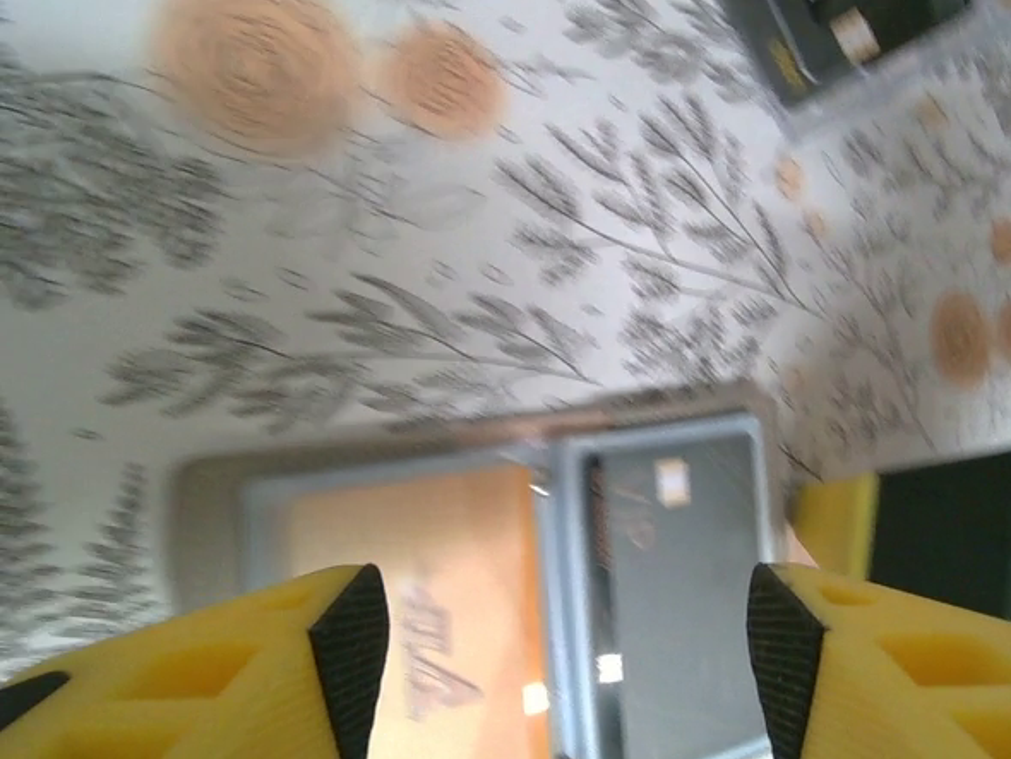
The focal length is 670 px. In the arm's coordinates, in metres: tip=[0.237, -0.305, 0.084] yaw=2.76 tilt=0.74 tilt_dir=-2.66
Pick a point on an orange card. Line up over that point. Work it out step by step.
Orange card: at (429, 573)
Going straight down, the gripper lands at: (424, 529)
Offset right in the image ~ 0.001 m
Offset up in the image ~ -0.009 m
Image right, in the arm's axes = (cos(yaw), sin(yaw)) = (cos(2.76), sin(2.76)) = (-0.928, 0.372)
Image up, in the arm's axes = (-sin(yaw), cos(yaw)) = (-0.372, -0.928)
Move = offset right * image right + offset up * image up = 0.001 * (-0.928, 0.372) + (-0.009) * (-0.372, -0.928) = (0.002, 0.009) m
Target = tip + move = (0.237, -0.305) + (0.002, 0.009) = (0.239, -0.296) m
Distance to move = sqrt(0.002**2 + 0.009**2) = 0.009 m
Already lined up (within 0.02 m)? 0.009 < 0.02, so yes
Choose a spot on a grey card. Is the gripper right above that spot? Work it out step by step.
Grey card: at (669, 573)
Going straight down, the gripper lands at: (424, 529)
Offset right in the image ~ 0.067 m
Offset up in the image ~ -0.017 m
Image right, in the arm's axes = (cos(yaw), sin(yaw)) = (cos(2.76), sin(2.76)) = (-0.928, 0.372)
Image up, in the arm's axes = (-sin(yaw), cos(yaw)) = (-0.372, -0.928)
Move = offset right * image right + offset up * image up = 0.067 * (-0.928, 0.372) + (-0.017) * (-0.372, -0.928) = (-0.056, 0.041) m
Target = tip + move = (0.237, -0.305) + (-0.056, 0.041) = (0.181, -0.264) m
Distance to move = sqrt((-0.056)**2 + 0.041**2) = 0.069 m
Lined up (within 0.02 m)? 0.069 >= 0.02, so no
